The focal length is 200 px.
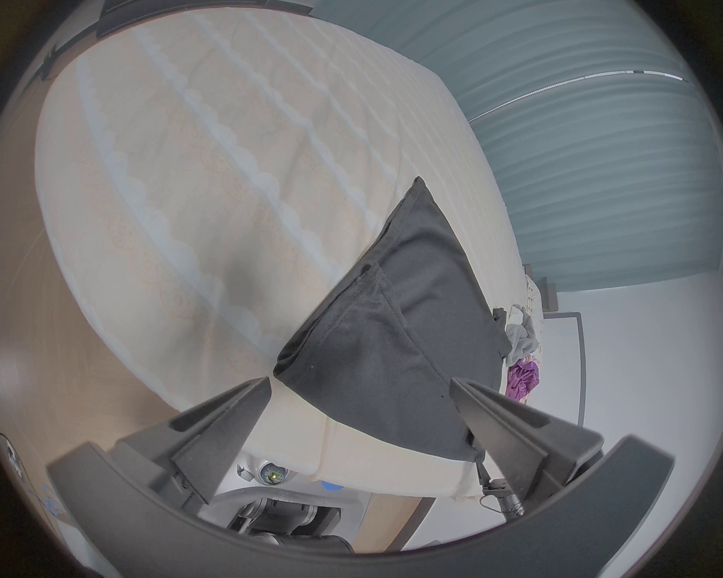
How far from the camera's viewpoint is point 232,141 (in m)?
0.11

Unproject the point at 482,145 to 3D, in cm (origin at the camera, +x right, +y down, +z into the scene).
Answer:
(86.5, -101.2, 104.7)

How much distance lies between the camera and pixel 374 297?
0.18 metres

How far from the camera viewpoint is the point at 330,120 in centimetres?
17.5

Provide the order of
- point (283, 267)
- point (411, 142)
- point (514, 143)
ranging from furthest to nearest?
point (514, 143)
point (411, 142)
point (283, 267)

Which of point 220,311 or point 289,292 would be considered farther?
point 289,292

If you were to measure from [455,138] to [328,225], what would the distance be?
625mm

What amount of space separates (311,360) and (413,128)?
1.368ft

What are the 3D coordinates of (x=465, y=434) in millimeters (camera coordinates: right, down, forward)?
(215, 298, 311)

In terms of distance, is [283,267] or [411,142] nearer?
[283,267]

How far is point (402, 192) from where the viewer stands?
24.1 cm

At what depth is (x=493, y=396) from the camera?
2.60 inches

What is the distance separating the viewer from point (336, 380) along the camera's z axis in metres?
0.15

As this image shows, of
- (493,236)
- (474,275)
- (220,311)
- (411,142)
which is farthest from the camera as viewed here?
(493,236)

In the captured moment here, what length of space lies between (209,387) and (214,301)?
5.4 centimetres

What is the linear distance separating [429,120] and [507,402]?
22.12 inches

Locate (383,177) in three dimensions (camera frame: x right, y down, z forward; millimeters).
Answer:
(28, -136, 219)

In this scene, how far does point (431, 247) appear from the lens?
265 millimetres

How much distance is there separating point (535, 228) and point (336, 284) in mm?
1848

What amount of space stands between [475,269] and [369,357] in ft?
1.16

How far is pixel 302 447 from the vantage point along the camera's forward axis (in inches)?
5.04

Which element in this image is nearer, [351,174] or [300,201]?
[300,201]

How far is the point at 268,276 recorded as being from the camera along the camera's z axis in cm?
12.7
